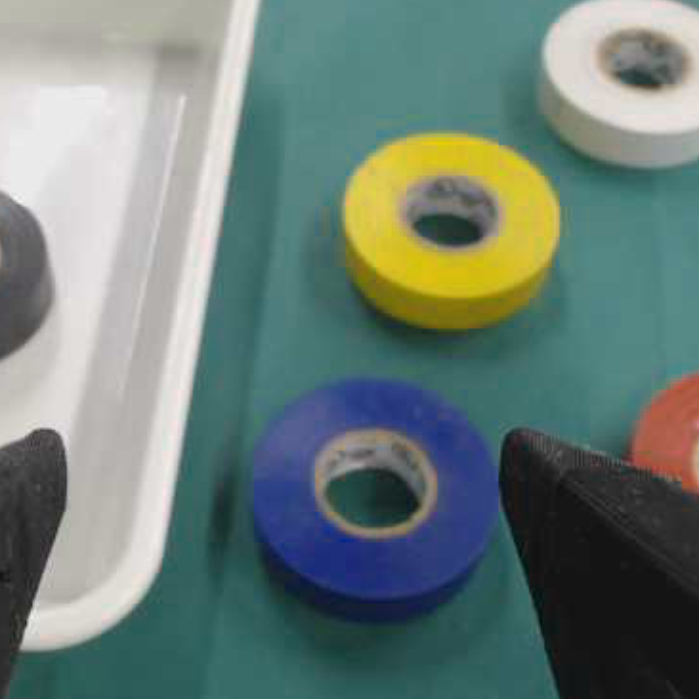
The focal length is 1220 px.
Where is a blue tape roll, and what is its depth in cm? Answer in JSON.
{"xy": [363, 573], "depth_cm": 34.6}
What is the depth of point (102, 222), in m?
0.435
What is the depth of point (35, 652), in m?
0.351
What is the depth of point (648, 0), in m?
0.478
